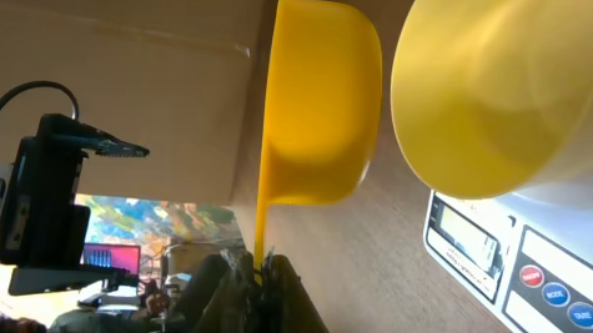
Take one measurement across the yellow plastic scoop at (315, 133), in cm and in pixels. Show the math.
Real span ≈ 3.1 cm
Edge pixels: (264, 130), (375, 138)
Span in pixels = √((375 − 264)² + (138 − 130)²) = 111 px
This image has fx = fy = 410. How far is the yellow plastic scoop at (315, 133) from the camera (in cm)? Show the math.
Distance from the camera = focal length × real span ÷ span in pixels = 410 × 3.1 ÷ 111 = 11.5 cm
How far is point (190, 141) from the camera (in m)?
1.008
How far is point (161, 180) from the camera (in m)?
1.016
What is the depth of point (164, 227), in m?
2.844
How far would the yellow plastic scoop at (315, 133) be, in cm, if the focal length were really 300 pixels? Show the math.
Distance from the camera = focal length × real span ÷ span in pixels = 300 × 3.1 ÷ 111 = 8.4 cm
